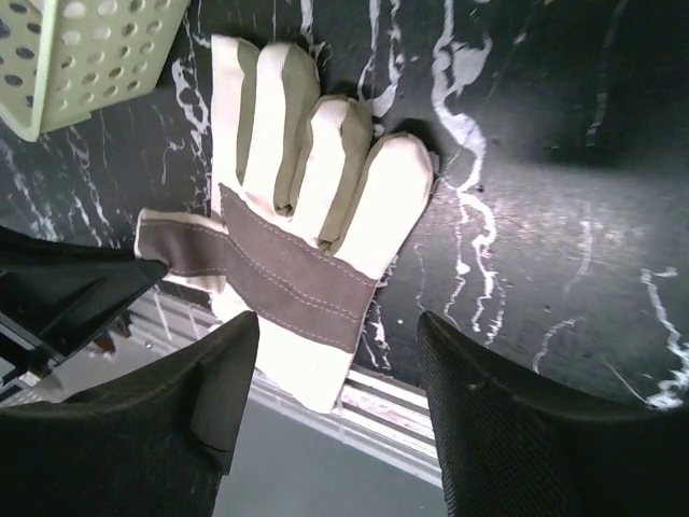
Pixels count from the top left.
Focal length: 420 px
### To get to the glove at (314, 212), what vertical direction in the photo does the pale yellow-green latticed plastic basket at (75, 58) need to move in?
down

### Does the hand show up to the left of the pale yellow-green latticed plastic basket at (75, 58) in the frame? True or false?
false

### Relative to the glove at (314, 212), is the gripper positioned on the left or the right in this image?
right

